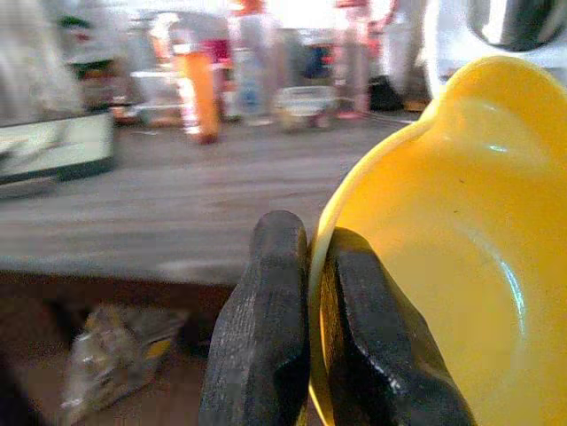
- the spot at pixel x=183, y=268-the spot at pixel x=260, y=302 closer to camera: The spot at pixel x=260, y=302
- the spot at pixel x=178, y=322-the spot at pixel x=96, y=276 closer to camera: The spot at pixel x=96, y=276
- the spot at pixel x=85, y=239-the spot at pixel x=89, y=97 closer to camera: The spot at pixel x=85, y=239
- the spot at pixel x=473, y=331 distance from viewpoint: 5.3 in
